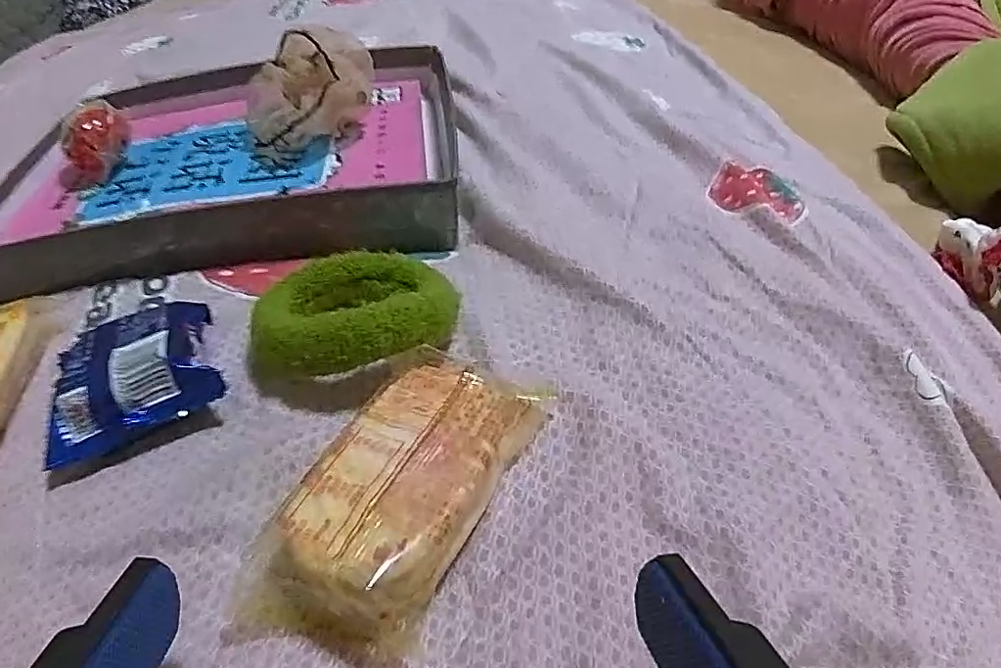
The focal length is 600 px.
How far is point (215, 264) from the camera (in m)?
0.283
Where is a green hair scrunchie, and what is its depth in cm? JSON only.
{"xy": [343, 312], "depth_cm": 19.2}
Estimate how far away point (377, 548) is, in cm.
13.6
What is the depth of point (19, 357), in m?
0.219
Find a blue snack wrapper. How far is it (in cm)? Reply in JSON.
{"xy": [131, 374], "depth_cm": 18.9}
